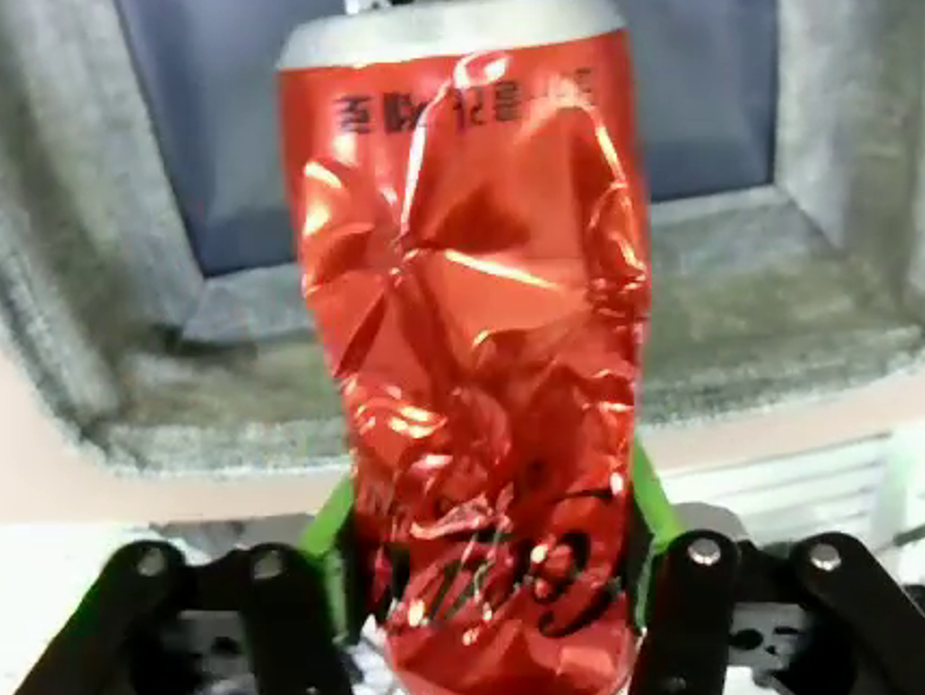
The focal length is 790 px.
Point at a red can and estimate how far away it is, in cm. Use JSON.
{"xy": [460, 132], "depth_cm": 9.0}
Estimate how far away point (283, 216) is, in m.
0.27
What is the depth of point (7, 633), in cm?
48.0
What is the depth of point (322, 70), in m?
0.09
